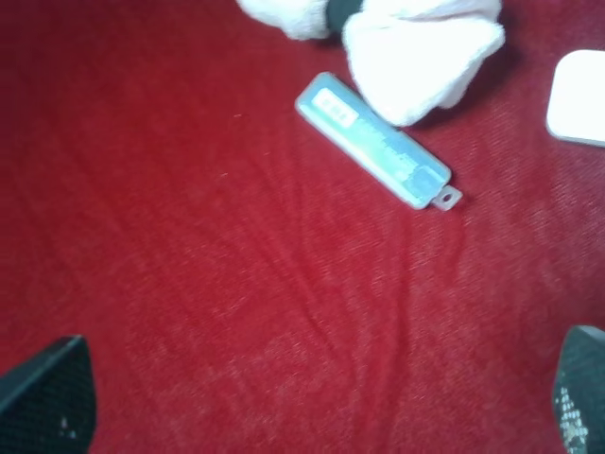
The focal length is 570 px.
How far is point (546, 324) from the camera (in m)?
0.39
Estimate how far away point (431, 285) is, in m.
0.41
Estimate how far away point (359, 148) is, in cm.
42.5
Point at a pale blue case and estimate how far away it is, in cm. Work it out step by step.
Position in the image: (373, 142)
Edges: (308, 86), (453, 207)
Size in the image = sqrt((453 - 308)^2 + (207 - 86)^2) = 189 px
Real size ≈ 14.3 cm
Depth = focal length * real size / size in the image = 570 * 14.3 / 189 = 43.1 cm
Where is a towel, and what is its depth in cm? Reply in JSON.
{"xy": [416, 47], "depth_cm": 37.2}
